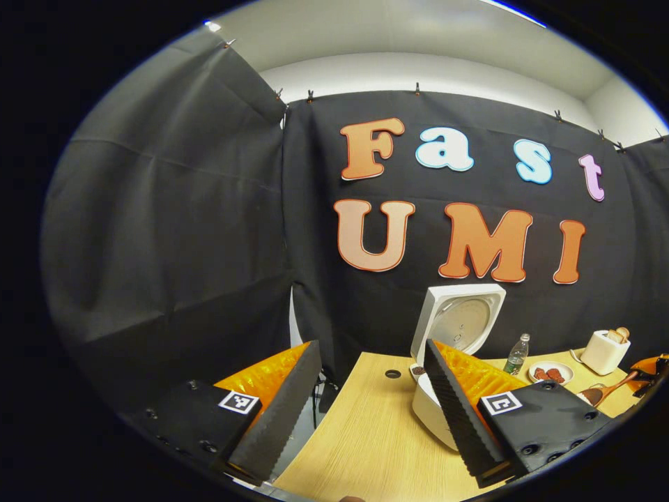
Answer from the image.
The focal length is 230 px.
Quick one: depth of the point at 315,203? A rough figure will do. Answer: about 100 centimetres
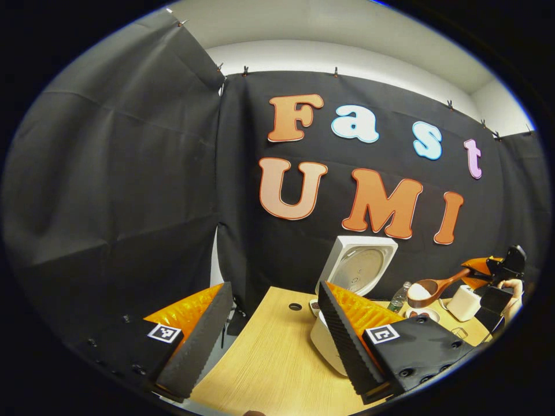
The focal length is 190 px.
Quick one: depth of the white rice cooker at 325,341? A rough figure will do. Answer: about 36 centimetres
